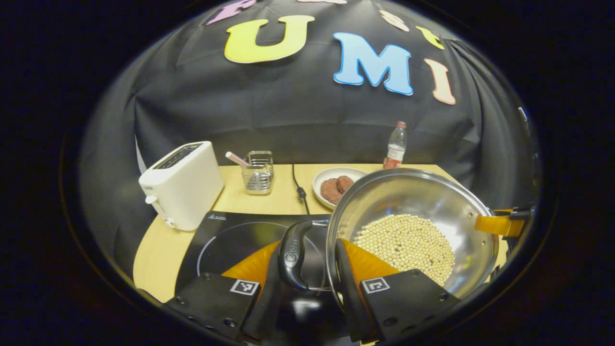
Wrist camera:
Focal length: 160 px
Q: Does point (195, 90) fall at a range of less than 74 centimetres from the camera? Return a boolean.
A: true
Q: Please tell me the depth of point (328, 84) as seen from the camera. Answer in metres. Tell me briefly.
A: From the viewpoint of this photo, point (328, 84) is 0.454 metres away.
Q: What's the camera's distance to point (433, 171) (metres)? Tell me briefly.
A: In camera coordinates, point (433, 171) has a depth of 0.560 metres.
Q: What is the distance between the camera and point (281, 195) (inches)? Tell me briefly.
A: The distance between the lens and point (281, 195) is 17.5 inches.
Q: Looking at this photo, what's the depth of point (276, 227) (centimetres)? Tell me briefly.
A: Point (276, 227) appears at a camera distance of 25.1 centimetres.
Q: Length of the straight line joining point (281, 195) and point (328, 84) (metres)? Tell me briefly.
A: The real-world distance between point (281, 195) and point (328, 84) is approximately 0.461 metres.
